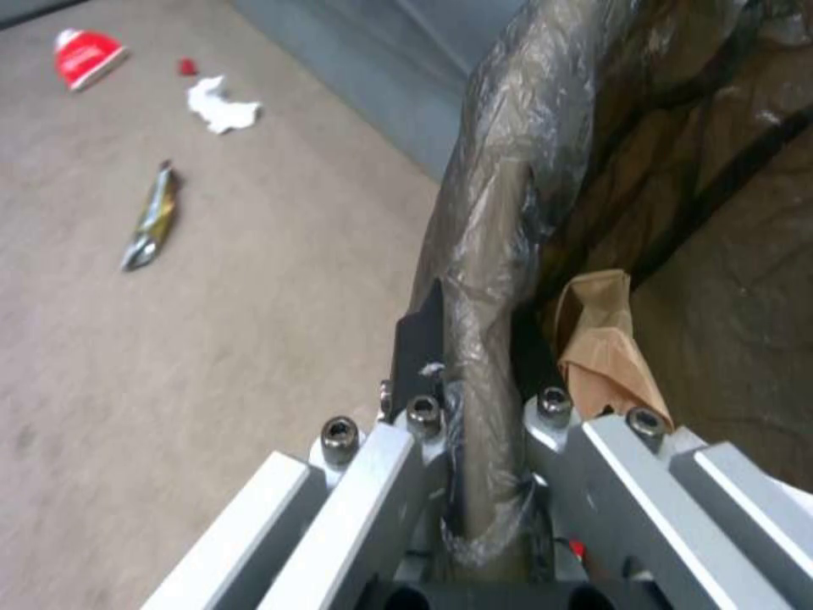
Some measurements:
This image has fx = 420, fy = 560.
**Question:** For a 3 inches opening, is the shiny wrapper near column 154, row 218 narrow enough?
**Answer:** yes

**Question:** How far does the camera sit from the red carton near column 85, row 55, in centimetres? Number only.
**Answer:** 104.5

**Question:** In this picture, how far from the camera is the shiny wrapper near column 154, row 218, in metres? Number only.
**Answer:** 0.744

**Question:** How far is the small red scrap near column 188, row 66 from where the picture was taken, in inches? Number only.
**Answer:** 42.1

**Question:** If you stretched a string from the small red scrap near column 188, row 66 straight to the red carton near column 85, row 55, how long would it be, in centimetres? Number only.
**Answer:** 25.4

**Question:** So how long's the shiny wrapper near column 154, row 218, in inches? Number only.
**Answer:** 7.4

